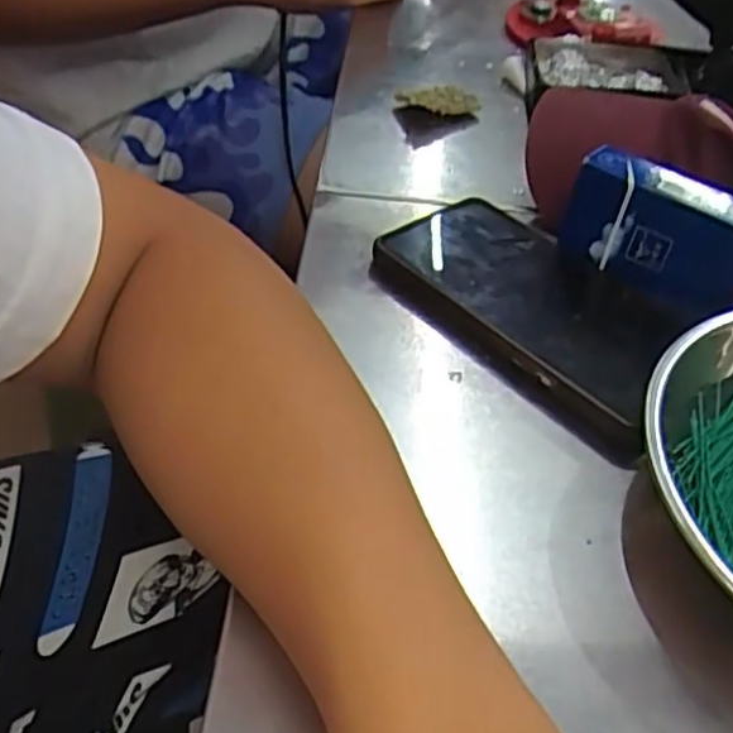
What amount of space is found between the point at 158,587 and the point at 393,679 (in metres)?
0.23

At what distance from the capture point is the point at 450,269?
383 mm

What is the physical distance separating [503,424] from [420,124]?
256 millimetres

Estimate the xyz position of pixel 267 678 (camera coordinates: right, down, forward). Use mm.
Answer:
(-31, 98, 245)

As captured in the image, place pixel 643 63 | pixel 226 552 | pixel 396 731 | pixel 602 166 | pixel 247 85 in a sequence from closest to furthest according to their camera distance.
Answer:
1. pixel 396 731
2. pixel 226 552
3. pixel 602 166
4. pixel 643 63
5. pixel 247 85

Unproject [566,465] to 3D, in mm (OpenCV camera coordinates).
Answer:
(80, 40, 312)

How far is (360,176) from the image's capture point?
0.46m

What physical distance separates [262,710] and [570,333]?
0.20 meters

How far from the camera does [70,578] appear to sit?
0.39m

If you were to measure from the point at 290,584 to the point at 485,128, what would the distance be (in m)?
0.38

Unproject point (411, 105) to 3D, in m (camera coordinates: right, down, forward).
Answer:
(0.029, -0.165, 0.513)

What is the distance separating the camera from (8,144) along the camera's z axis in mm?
261

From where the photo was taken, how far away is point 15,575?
393mm

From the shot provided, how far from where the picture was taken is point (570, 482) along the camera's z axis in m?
0.30

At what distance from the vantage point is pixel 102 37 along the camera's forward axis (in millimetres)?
707

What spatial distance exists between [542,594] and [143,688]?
0.726ft

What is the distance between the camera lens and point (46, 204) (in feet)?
0.86

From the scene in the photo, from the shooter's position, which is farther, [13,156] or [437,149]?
[437,149]

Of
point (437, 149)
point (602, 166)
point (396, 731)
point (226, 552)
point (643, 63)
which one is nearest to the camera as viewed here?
point (396, 731)

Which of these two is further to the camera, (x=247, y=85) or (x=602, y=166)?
(x=247, y=85)

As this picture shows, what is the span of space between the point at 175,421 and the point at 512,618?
0.439ft

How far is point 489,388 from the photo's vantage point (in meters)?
0.34

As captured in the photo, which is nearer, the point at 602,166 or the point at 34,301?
the point at 34,301
